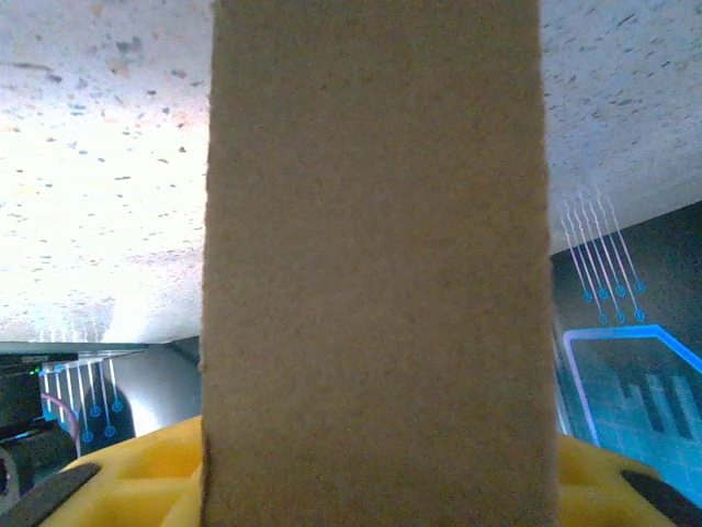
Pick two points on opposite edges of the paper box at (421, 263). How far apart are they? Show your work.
Physical size ≈ 4.3 cm
Opposite edges: (204, 263), (548, 263)
Size in pixels = 548 − 204 = 344 px
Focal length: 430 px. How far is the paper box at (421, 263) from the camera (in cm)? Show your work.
Depth = focal length × physical size / size in pixels = 430 × 4.3 / 344 = 5.4 cm
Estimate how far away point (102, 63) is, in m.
0.075
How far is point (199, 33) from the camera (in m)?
0.073
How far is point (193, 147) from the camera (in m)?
0.111
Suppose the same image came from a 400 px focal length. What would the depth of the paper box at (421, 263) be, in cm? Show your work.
Depth = focal length × physical size / size in pixels = 400 × 4.3 / 344 = 5.0 cm
